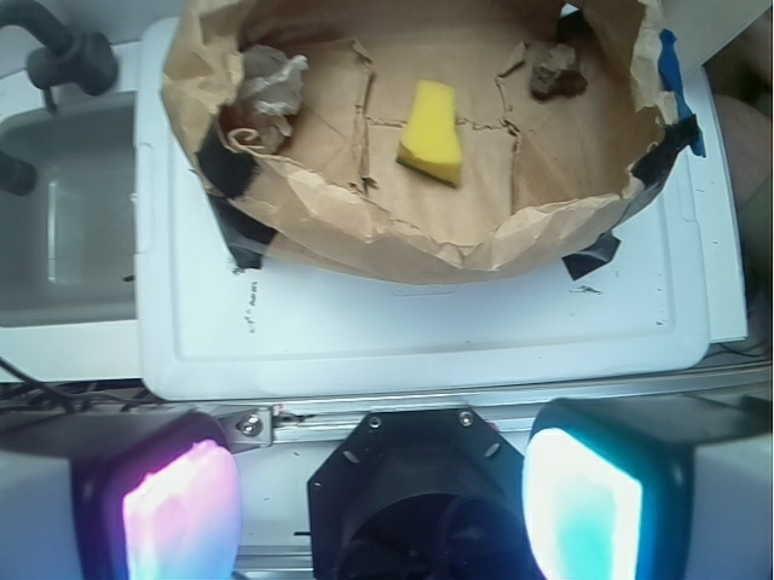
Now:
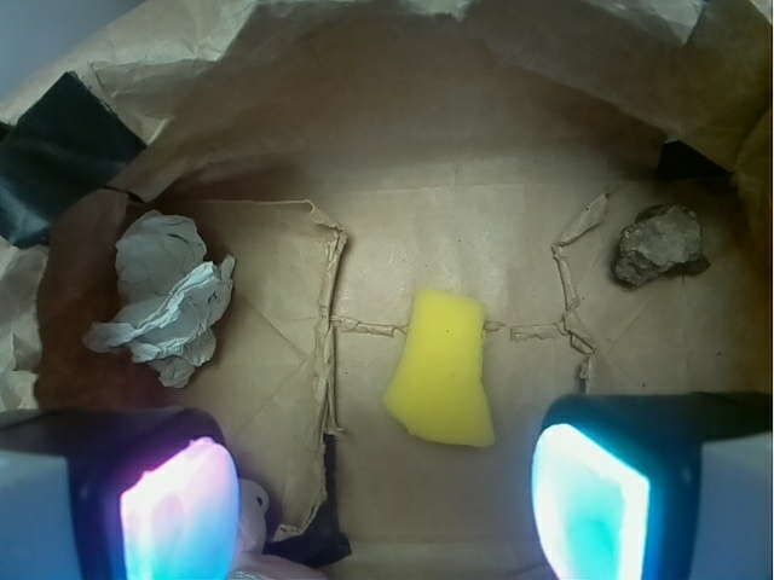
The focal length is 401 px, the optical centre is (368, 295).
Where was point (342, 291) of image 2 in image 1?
[370, 103]
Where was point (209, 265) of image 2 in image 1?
[304, 56]
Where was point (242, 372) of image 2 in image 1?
[306, 152]
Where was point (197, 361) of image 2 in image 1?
[284, 132]
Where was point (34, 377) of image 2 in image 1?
[240, 58]
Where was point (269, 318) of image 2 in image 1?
[324, 118]
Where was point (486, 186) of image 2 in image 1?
[456, 45]
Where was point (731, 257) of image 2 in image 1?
[601, 80]
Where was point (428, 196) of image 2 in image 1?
[421, 50]
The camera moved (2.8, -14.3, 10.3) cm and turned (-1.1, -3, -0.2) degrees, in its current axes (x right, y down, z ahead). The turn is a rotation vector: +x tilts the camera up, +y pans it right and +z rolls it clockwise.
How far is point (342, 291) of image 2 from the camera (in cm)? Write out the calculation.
Same point in image 1: (370, 103)
Lens distortion: small
With the camera's turn undone = (370, 103) rotated by (1.1, 3, 0.2) degrees = (392, 93)
Parallax in y = 93 - 291 = -198 px
Pixels from centre = 93 - 295 = -202 px
Depth = (focal length × move down - pixels from centre × move ahead) / parallax = (401 × (-14.3) - (-202) × 10.3) / (-198) = (-5734.3 - (-2080.6)) / (-198) = -3653.7 / (-198) = 18.5 cm
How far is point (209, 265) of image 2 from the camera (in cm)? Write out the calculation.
Same point in image 1: (304, 56)
Lens distortion: too large to triangulate
Estimated depth ≈ 13.6 cm
